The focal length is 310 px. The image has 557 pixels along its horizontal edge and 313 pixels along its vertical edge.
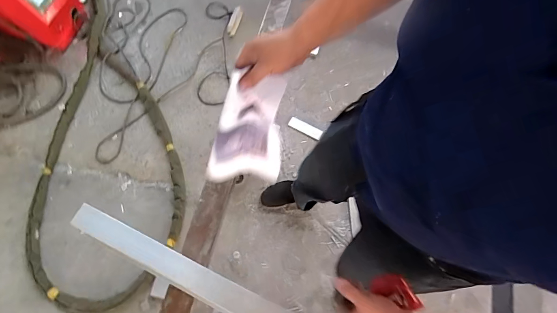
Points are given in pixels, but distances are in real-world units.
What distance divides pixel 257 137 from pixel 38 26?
60.35 inches

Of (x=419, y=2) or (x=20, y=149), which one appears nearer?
(x=419, y=2)

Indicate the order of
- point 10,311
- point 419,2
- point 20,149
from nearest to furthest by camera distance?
point 419,2 → point 10,311 → point 20,149

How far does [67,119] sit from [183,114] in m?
0.548

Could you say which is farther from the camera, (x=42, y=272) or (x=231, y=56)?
(x=231, y=56)

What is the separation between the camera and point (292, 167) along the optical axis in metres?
1.435

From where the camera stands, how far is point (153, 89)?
1479mm

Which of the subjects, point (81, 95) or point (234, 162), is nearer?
point (234, 162)

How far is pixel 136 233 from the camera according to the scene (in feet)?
2.452

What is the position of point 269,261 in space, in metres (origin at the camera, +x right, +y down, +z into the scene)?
(-0.042, 0.431, 1.262)

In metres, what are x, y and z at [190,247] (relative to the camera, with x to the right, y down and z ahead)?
(-0.239, 0.246, 0.808)

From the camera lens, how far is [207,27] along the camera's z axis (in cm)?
171.9

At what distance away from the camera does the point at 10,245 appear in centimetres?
114.4

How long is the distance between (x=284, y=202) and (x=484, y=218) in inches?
42.69

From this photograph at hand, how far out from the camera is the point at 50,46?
1.575 metres

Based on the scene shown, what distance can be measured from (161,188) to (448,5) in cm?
127.2

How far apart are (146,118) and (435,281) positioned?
1.283m

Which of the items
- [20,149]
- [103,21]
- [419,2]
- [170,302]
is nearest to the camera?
[419,2]

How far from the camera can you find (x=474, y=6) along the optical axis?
0.249 meters

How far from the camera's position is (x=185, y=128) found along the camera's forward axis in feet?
4.756

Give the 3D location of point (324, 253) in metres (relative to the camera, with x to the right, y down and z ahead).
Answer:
(0.186, 0.402, 1.299)

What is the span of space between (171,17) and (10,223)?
1.353 meters

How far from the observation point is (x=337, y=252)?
1.302 meters
